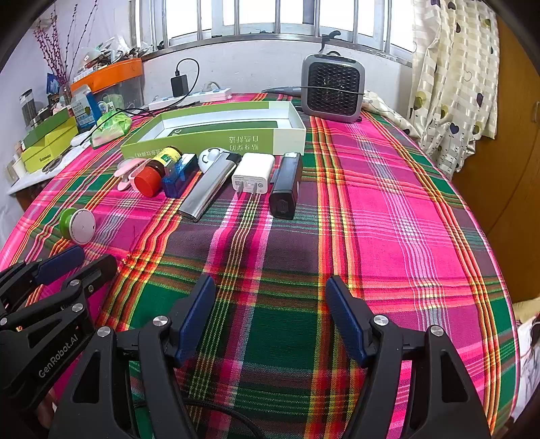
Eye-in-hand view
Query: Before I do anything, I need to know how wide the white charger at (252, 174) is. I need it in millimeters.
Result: It measures about 31 mm.
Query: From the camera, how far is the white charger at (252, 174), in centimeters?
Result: Its depth is about 17.5 cm.
